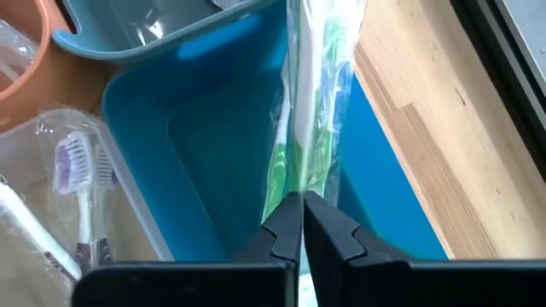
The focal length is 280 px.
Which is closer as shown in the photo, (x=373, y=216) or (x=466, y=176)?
(x=373, y=216)

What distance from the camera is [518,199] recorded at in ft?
0.73

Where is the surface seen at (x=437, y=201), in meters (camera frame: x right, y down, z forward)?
(0.125, 0.038, 0.217)

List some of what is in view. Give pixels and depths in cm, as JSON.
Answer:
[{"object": "teal bin", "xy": [205, 146], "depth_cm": 20.3}]

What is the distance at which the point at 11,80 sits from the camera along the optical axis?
17.5 cm

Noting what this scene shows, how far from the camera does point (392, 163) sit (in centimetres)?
15.1

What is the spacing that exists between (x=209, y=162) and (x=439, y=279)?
183 mm

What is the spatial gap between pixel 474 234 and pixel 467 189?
0.117 ft

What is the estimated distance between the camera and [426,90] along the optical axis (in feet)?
0.72

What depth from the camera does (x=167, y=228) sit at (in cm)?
14.0

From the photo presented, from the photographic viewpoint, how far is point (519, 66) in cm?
21.3

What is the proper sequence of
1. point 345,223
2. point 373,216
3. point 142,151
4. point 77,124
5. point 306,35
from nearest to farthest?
point 345,223 < point 306,35 < point 77,124 < point 142,151 < point 373,216

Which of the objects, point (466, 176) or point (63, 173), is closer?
point (63, 173)

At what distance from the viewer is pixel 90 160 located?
0.451ft

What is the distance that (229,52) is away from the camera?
0.17 m

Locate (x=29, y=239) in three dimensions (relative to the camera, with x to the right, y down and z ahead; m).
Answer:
(-0.123, 0.042, 0.134)

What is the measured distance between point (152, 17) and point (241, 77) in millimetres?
78
